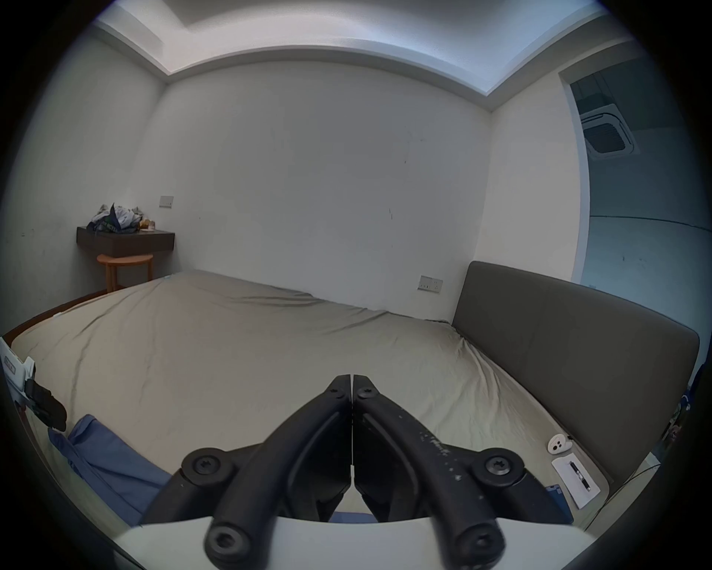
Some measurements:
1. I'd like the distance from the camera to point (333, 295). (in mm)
1411 mm
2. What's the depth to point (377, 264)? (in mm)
1386 mm
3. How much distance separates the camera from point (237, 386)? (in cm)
45.9 cm
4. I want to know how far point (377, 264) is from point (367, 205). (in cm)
39.5 cm
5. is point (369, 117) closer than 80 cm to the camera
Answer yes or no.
no
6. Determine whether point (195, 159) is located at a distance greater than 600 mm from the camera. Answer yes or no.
yes
